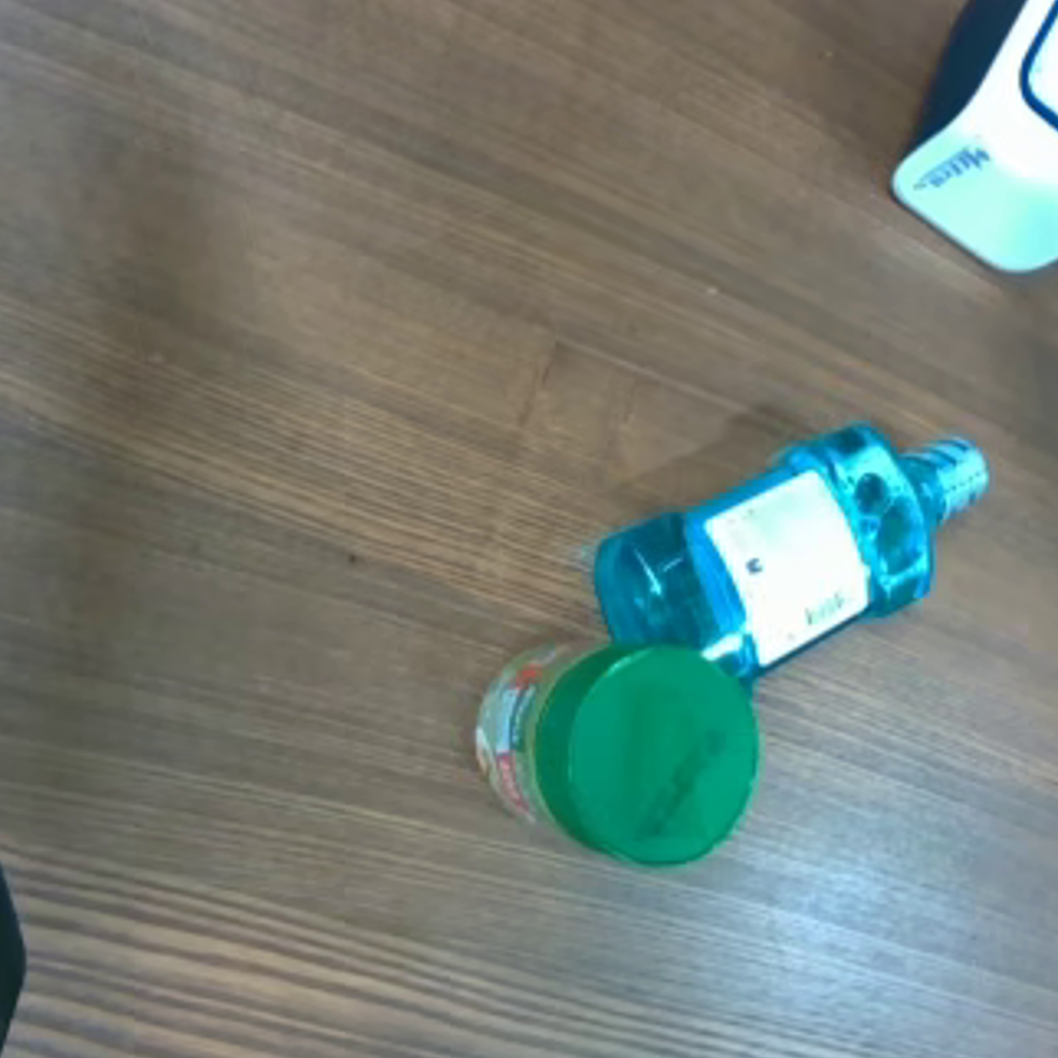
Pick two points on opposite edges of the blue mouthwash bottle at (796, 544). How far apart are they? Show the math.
Real span: about 6.7 cm
Edges: (764, 475), (837, 629)
Span in pixels = sqrt((837 - 764)^2 + (629 - 475)^2) = 170 px
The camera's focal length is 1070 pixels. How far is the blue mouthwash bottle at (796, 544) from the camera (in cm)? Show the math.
Depth = focal length * real span / span in pixels = 1070 * 6.7 / 170 = 42.2 cm
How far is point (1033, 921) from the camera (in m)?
0.474
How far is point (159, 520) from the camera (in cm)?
34.6
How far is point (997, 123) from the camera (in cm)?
42.7
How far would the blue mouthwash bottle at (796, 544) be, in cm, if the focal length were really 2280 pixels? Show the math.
Depth = focal length * real span / span in pixels = 2280 * 6.7 / 170 = 89.9 cm
